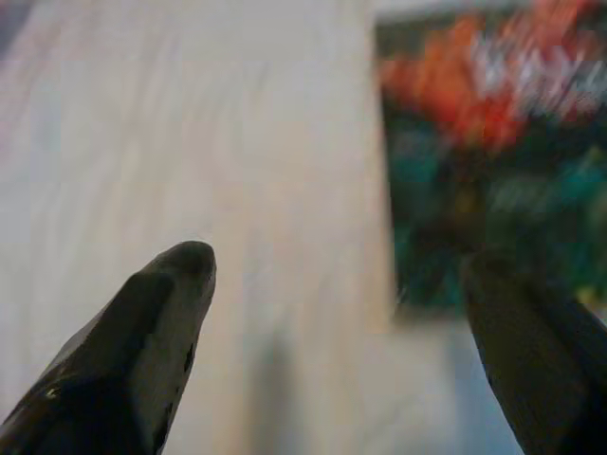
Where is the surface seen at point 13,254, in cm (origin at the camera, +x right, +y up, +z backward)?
(-16.8, -1.5, -21.8)

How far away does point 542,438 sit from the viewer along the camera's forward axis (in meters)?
0.068

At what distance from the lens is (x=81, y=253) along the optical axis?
0.214 m

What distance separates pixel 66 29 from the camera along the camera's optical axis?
38.0 centimetres

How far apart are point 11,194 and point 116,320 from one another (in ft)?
0.807

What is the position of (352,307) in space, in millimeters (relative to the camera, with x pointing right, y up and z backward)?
(20, -36, -172)

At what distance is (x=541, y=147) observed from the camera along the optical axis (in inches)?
7.83

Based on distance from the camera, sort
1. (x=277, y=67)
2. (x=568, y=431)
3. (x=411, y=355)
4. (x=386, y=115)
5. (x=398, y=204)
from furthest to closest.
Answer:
(x=277, y=67), (x=386, y=115), (x=398, y=204), (x=411, y=355), (x=568, y=431)

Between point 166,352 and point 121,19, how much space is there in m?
0.422

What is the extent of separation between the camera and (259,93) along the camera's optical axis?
11.00 inches

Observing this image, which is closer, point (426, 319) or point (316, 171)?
point (426, 319)

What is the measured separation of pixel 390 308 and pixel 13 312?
0.191m

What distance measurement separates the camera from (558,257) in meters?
0.167

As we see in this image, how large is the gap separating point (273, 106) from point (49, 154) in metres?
0.161

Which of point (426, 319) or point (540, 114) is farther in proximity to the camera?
point (540, 114)

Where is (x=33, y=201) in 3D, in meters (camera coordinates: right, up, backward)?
(-0.173, 0.017, -0.242)

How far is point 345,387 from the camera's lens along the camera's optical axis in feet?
0.514

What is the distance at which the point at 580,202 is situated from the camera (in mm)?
180

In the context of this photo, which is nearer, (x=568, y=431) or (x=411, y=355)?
(x=568, y=431)

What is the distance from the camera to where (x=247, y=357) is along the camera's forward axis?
0.167 meters

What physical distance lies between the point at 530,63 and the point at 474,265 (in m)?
0.201

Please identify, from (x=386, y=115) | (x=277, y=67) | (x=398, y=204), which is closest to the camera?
(x=398, y=204)

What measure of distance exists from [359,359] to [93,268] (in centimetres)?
14.9
